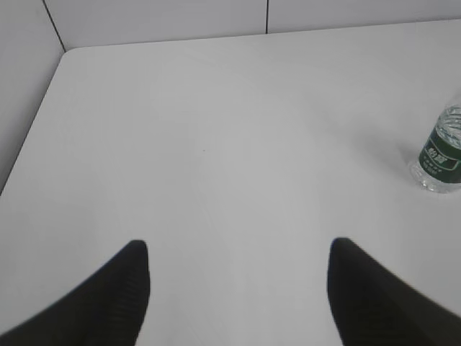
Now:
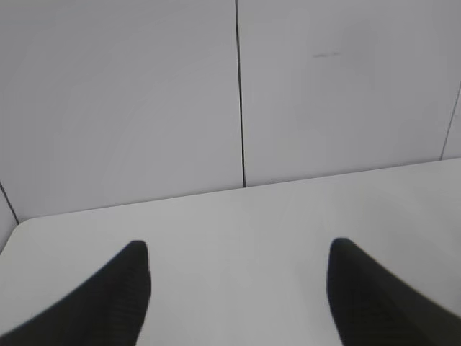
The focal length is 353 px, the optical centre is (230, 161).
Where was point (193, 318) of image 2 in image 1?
[215, 125]
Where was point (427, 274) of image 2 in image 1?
[420, 107]
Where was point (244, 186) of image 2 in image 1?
[266, 32]
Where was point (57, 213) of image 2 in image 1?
[98, 45]
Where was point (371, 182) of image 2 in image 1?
[390, 35]
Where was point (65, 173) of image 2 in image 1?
[103, 4]
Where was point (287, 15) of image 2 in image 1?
out of view
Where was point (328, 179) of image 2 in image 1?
[349, 31]
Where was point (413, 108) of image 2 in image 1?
out of view
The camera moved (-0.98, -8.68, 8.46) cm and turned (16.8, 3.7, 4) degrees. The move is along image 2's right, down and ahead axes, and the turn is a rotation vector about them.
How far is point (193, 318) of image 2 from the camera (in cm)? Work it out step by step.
Match in image 1: (215, 125)
Lens distortion: small
With the camera's turn undone = (215, 125) rotated by (-16.8, -3.7, -4) degrees = (193, 231)
Disparity in y = 231 - 318 = -87 px
Pixels from centre = 231 - 161 = 70 px
Depth = (focal length * move down - pixels from centre * move ahead) / disparity = (353 * (-8.68) - 70 * 8.46) / (-87) = (-3064.04 - 592.2) / (-87) = -3656.24 / (-87) = 42.0 cm
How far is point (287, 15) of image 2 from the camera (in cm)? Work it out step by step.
Match in image 1: out of view, so can't triangulate
Estimated depth ≈ 50.8 cm
